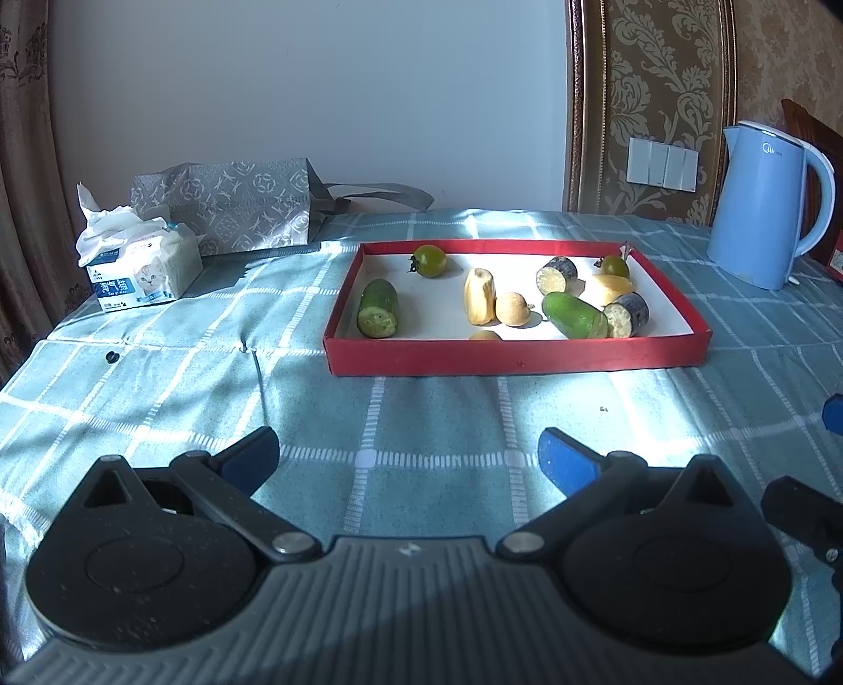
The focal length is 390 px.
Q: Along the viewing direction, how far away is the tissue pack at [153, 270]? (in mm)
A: 379 mm
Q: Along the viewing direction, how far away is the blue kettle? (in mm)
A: 403 mm
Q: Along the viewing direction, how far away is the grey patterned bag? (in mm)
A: 478 mm
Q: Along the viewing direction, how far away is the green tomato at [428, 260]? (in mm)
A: 396 mm
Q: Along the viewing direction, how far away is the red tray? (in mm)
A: 266 mm
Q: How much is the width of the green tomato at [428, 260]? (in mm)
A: 37 mm
